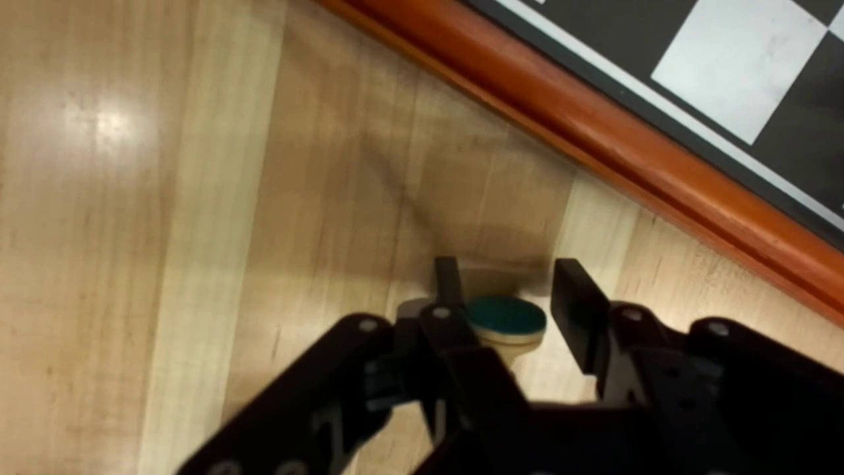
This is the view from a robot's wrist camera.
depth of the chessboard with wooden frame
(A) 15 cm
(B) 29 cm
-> A
